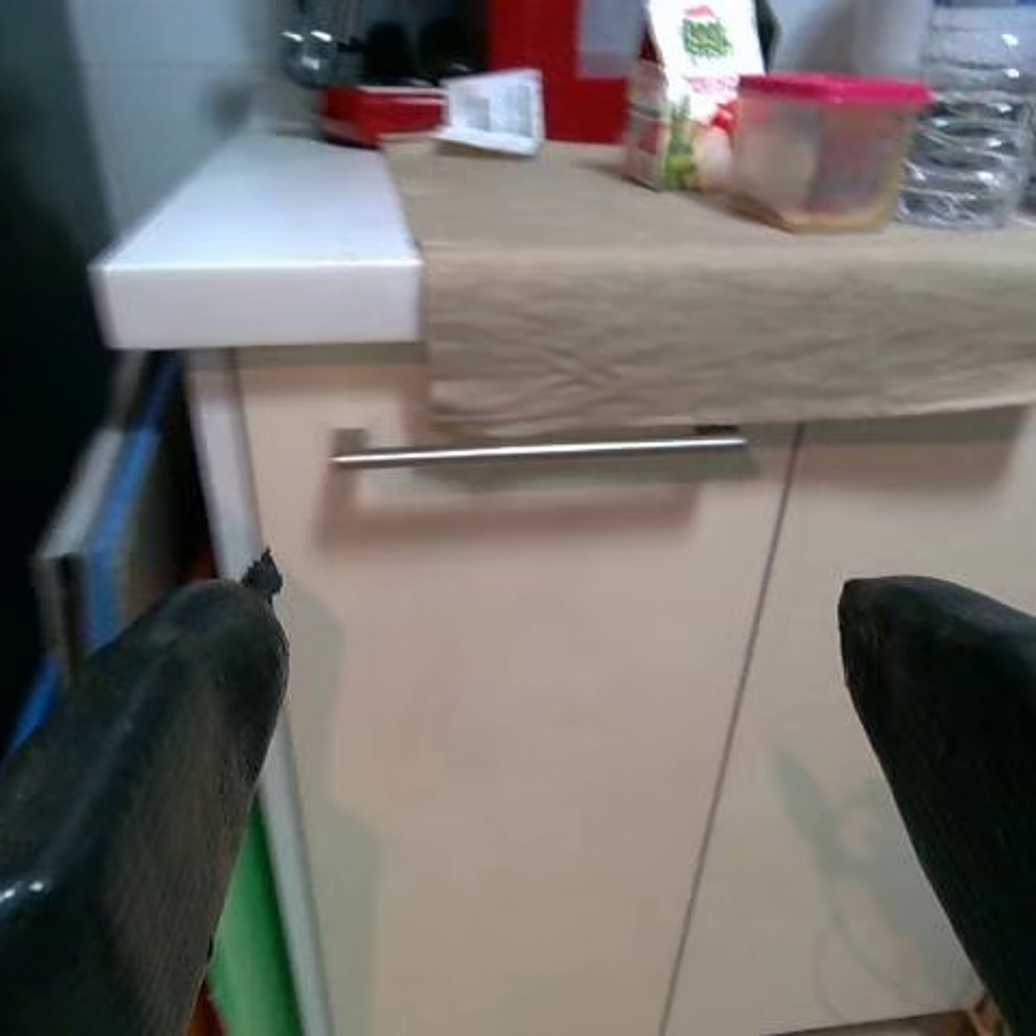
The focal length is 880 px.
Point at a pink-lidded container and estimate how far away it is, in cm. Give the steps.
Location: (827, 147)
Opposite edges: (731, 146), (903, 160)
Size in pixels = √((903 - 731)² + (160 - 146)²) = 173 px
Actual size ≈ 8.6 cm
Distance from the camera = focal length · actual size / size in pixels = 880 · 8.6 / 173 = 43.7 cm
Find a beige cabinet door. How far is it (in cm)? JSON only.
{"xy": [527, 711], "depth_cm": 53.2}
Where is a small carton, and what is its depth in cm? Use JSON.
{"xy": [691, 98], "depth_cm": 49.7}
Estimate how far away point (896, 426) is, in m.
0.459
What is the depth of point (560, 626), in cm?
49.9
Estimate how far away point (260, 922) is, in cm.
57.7
